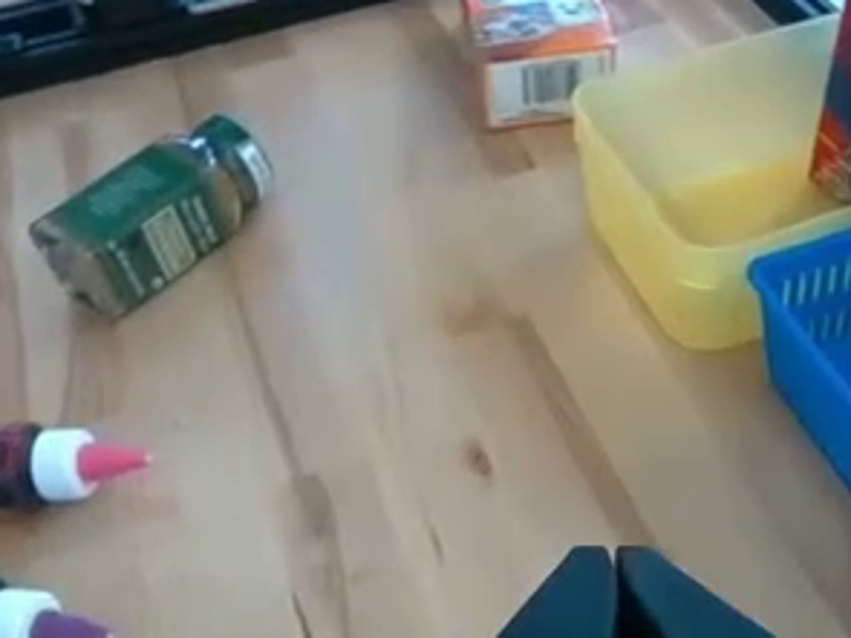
Looking at this photo's reflection in a mirror, which side of the picture is the green spice jar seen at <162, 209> on, right or left?
right
Where should a robot be, right or left of the green spice jar, to pull it away from the side edge of the picture it's nearest?
right
Should someone behind the camera, looking the same way, grab the yellow tray seen at <696, 125> with their right or left hand to avoid reaching across their body?
right
